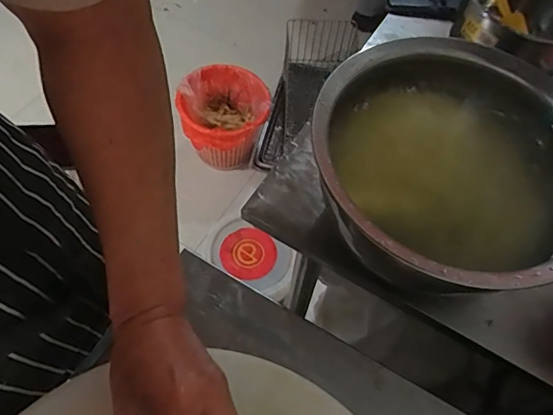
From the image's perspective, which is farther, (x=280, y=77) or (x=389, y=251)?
(x=280, y=77)

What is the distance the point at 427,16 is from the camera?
786 millimetres

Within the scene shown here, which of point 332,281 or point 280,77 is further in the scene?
point 280,77

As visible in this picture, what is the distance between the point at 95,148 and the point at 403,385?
31.5cm

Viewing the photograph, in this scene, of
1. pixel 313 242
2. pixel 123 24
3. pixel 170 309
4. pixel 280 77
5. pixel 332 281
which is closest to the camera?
pixel 123 24

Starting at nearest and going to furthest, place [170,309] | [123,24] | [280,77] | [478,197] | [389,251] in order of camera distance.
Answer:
[123,24], [170,309], [389,251], [478,197], [280,77]

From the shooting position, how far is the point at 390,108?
52.1cm

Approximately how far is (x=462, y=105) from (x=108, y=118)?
0.392 m

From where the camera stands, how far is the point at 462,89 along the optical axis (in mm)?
534

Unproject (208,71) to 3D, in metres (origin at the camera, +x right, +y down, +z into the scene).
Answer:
(-0.201, -0.402, 1.400)

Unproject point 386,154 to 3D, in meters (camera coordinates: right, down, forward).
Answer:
(0.116, -0.056, 0.499)

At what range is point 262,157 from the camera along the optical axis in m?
1.546

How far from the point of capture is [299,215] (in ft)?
1.888

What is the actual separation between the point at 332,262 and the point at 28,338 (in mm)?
332

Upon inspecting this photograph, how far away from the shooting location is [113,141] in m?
0.326

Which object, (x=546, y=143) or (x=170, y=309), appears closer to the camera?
(x=170, y=309)

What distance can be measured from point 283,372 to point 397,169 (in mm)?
237

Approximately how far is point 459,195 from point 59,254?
0.392m

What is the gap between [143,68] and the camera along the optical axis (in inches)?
12.80

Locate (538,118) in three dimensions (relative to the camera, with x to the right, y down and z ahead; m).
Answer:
(0.284, -0.097, 0.515)

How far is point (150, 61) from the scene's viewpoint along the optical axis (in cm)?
33.2

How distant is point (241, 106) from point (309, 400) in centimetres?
116.1

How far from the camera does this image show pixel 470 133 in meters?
0.521
